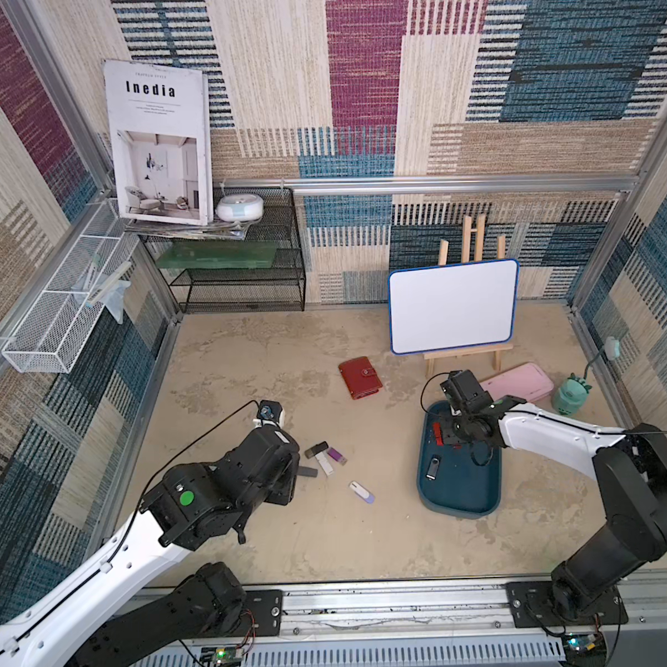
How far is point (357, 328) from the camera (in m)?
1.18
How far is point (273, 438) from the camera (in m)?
0.52
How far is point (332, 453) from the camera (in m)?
0.94
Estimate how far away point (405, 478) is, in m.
0.91
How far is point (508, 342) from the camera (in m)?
1.04
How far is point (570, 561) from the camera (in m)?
0.65
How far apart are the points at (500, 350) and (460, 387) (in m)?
0.36
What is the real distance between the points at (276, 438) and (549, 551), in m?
0.62
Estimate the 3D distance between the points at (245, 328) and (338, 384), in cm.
32.8
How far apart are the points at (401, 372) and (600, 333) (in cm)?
57.3
